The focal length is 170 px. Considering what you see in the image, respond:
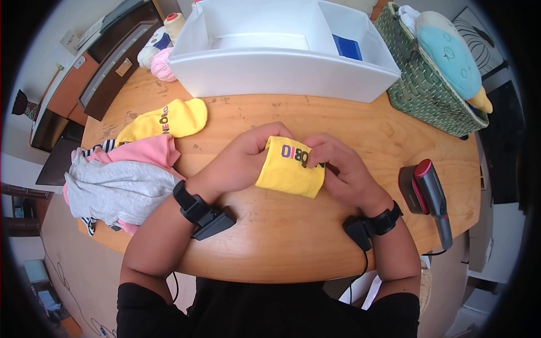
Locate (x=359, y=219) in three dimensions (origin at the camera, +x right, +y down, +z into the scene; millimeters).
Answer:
(153, 80, 247)

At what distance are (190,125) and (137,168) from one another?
0.122 metres

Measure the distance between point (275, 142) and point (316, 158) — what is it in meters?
0.054

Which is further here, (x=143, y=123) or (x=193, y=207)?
(x=143, y=123)

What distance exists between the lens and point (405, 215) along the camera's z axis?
11.15 inches

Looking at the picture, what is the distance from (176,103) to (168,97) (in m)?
0.049

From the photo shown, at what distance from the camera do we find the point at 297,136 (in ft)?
0.986

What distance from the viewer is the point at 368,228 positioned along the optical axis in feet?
0.790

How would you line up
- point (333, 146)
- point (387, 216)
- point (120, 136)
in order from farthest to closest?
1. point (120, 136)
2. point (387, 216)
3. point (333, 146)

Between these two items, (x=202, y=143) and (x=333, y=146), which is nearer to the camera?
(x=333, y=146)

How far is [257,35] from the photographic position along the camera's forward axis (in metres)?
0.320

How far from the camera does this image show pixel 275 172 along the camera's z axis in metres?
0.219

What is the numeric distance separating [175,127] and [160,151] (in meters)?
0.063

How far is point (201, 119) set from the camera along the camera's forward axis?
28.5 cm

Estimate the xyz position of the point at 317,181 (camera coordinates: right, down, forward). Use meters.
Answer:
(0.068, 0.015, 0.228)

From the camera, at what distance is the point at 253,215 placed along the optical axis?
28.0cm

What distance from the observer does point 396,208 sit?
0.223 m

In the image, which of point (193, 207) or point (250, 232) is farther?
point (250, 232)

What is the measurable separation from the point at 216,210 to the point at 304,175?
139mm

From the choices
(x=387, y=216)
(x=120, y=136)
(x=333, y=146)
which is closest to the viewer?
(x=333, y=146)

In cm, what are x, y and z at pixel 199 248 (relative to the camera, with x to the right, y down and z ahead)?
(-12.0, 14.0, 27.0)

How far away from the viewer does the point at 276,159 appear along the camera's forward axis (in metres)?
0.213

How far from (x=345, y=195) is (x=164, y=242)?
264 mm
